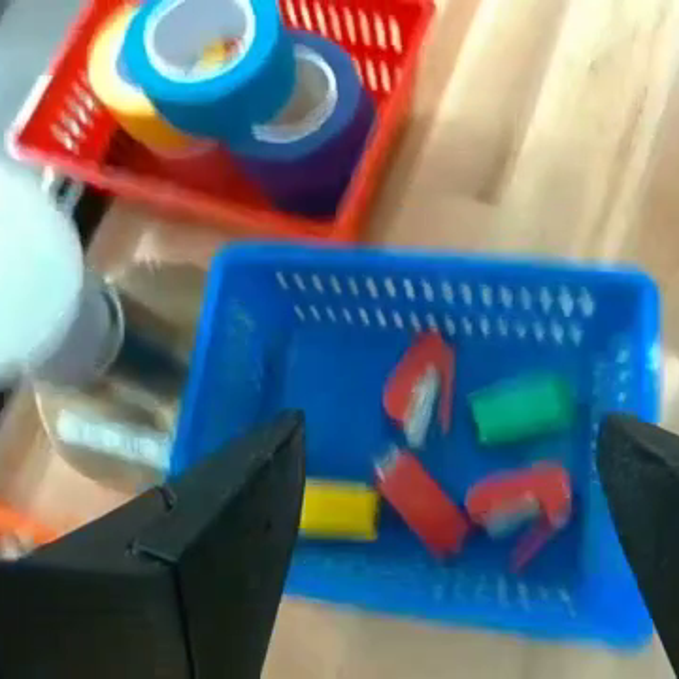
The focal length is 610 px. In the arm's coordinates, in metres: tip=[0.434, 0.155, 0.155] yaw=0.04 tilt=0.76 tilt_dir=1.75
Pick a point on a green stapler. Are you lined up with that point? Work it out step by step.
Green stapler: pixel (521, 408)
Going straight down, the gripper lands at: (476, 529)
Offset right in the picture ≈ 0.020 m
Offset up in the picture ≈ 0.043 m
Picture right, in the arm's axes = (cos(yaw), sin(yaw)) = (cos(0.04), sin(0.04)) = (0.999, 0.040)
Picture up, in the arm's axes = (-sin(yaw), cos(yaw)) = (-0.040, 0.999)
Move = offset right × picture right + offset up × picture up = 0.020 × (0.999, 0.040) + 0.043 × (-0.040, 0.999) = (0.018, 0.044) m
New position = tip + move = (0.434, 0.155) + (0.018, 0.044) = (0.452, 0.199) m
Length of the move = √(0.018² + 0.044²) = 0.048 m
Lined up (within 0.02 m)? 0.048 ≥ 0.02, so no
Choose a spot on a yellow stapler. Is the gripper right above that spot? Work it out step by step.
Yellow stapler: pixel (336, 508)
Going straight down, the gripper lands at: (476, 529)
Offset right in the picture ≈ -0.050 m
Offset up in the picture ≈ 0.008 m
Picture right, in the arm's axes = (cos(yaw), sin(yaw)) = (cos(0.04), sin(0.04)) = (0.999, 0.040)
Picture up, in the arm's axes = (-sin(yaw), cos(yaw)) = (-0.040, 0.999)
Move = offset right × picture right + offset up × picture up = -0.050 × (0.999, 0.040) + 0.008 × (-0.040, 0.999) = (-0.050, 0.006) m
New position = tip + move = (0.434, 0.155) + (-0.050, 0.006) = (0.384, 0.161) m
Length of the move = √((-0.050)² + 0.006²) = 0.050 m
Lined up (within 0.02 m)? 0.050 ≥ 0.02, so no
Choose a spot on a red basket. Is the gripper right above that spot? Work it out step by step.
Red basket: pixel (76, 140)
Going straight down, the gripper lands at: (476, 529)
Offset right in the picture ≈ -0.165 m
Offset up in the picture ≈ 0.163 m
Picture right, in the arm's axes = (cos(yaw), sin(yaw)) = (cos(0.04), sin(0.04)) = (0.999, 0.040)
Picture up, in the arm's axes = (-sin(yaw), cos(yaw)) = (-0.040, 0.999)
Move = offset right × picture right + offset up × picture up = -0.165 × (0.999, 0.040) + 0.163 × (-0.040, 0.999) = (-0.171, 0.156) m
New position = tip + move = (0.434, 0.155) + (-0.171, 0.156) = (0.263, 0.311) m
Length of the move = √((-0.171)² + 0.156²) = 0.231 m
Lined up (within 0.02 m)? 0.231 ≥ 0.02, so no
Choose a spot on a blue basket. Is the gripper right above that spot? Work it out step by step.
Blue basket: pixel (442, 298)
Going straight down, the gripper lands at: (476, 529)
Offset right in the picture ≈ -0.007 m
Offset up in the picture ≈ 0.078 m
Picture right, in the arm's axes = (cos(yaw), sin(yaw)) = (cos(0.04), sin(0.04)) = (0.999, 0.040)
Picture up, in the arm's axes = (-sin(yaw), cos(yaw)) = (-0.040, 0.999)
Move = offset right × picture right + offset up × picture up = -0.007 × (0.999, 0.040) + 0.078 × (-0.040, 0.999) = (-0.010, 0.078) m
New position = tip + move = (0.434, 0.155) + (-0.010, 0.078) = (0.424, 0.233) m
Length of the move = √((-0.010)² + 0.078²) = 0.079 m
Lined up (within 0.02 m)? 0.079 ≥ 0.02, so no
